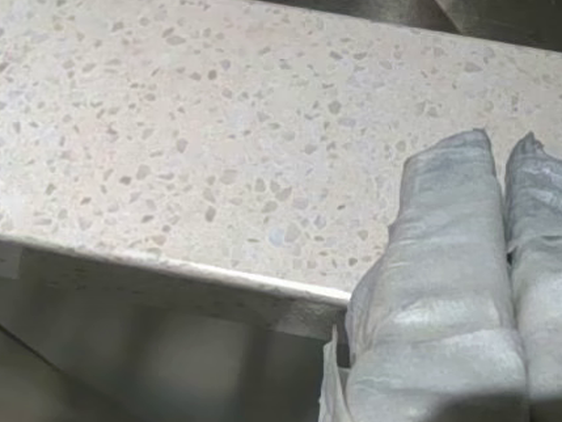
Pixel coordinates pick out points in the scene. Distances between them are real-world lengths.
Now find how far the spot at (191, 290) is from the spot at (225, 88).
6.5 cm
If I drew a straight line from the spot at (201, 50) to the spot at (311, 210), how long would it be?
6.8 cm
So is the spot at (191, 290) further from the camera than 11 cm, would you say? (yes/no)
Yes
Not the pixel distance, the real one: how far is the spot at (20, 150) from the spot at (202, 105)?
5.6 cm
